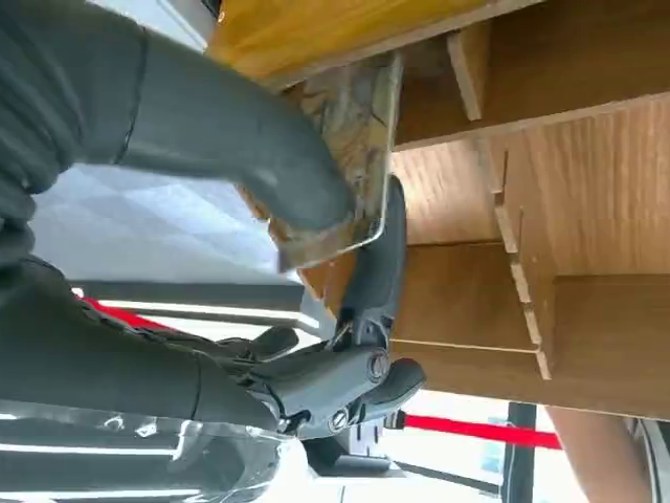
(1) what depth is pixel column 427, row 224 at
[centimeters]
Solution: It's about 22.6 centimeters away.
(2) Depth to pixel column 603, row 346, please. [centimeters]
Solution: Roughly 19.3 centimeters from the viewpoint.
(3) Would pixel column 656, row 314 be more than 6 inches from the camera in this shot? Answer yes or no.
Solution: yes
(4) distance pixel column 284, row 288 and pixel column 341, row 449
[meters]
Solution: That's roughly 2.617 meters.
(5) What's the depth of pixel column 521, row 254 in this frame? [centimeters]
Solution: The camera is 15.9 centimeters from pixel column 521, row 254.
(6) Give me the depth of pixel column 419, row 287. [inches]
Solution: I'd say 9.0 inches.
